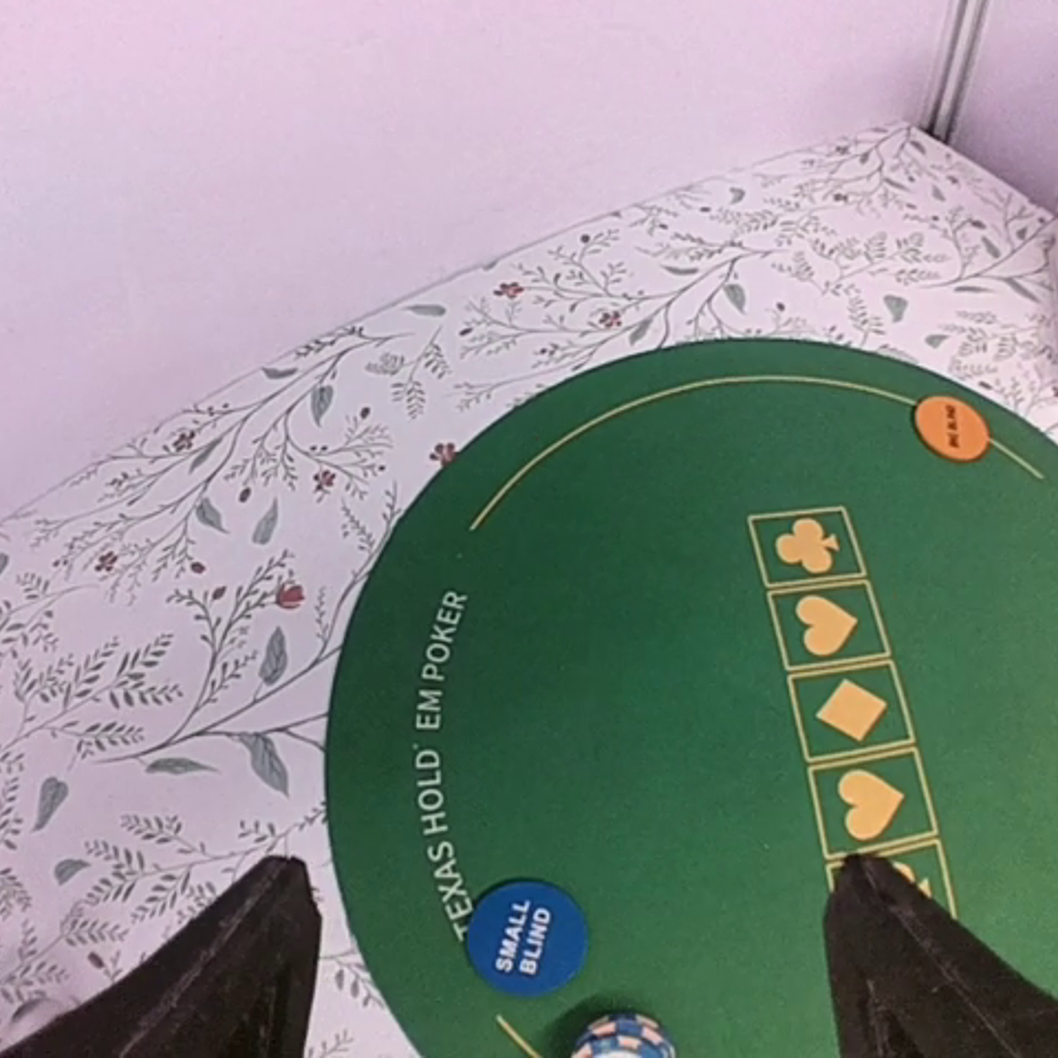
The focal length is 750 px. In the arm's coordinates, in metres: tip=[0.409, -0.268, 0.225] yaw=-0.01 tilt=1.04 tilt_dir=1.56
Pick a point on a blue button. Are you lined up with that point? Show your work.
Blue button: pixel (527, 935)
Spot straight below the gripper: (579, 947)
Offset right in the picture ≈ -0.021 m
Offset up in the picture ≈ 0.005 m
Picture right, in the arm's axes = (cos(yaw), sin(yaw)) = (cos(-0.01), sin(-0.01)) = (1.000, -0.010)
Picture up, in the arm's axes = (-sin(yaw), cos(yaw)) = (0.010, 1.000)
Move = offset right × picture right + offset up × picture up = -0.021 × (1.000, -0.010) + 0.005 × (0.010, 1.000) = (-0.021, 0.005) m
Goal = tip + move = (0.409, -0.268) + (-0.021, 0.005) = (0.388, -0.263) m
Length of the move = √((-0.021)² + 0.005²) = 0.022 m
Lined up (within 0.02 m)? 0.022 ≥ 0.02, so no
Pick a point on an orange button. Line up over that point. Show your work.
Orange button: pixel (951, 424)
Spot straight below the gripper: (579, 947)
Offset right in the picture ≈ 0.229 m
Offset up in the picture ≈ 0.272 m
Picture right, in the arm's axes = (cos(yaw), sin(yaw)) = (cos(-0.01), sin(-0.01)) = (1.000, -0.010)
Picture up, in the arm's axes = (-sin(yaw), cos(yaw)) = (0.010, 1.000)
Move = offset right × picture right + offset up × picture up = 0.229 × (1.000, -0.010) + 0.272 × (0.010, 1.000) = (0.232, 0.270) m
Goal = tip + move = (0.409, -0.268) + (0.232, 0.270) = (0.641, 0.002) m
Length of the move = √(0.232² + 0.270²) = 0.356 m
Lined up to begin with (within 0.02 m)? 0.356 ≥ 0.02, so no
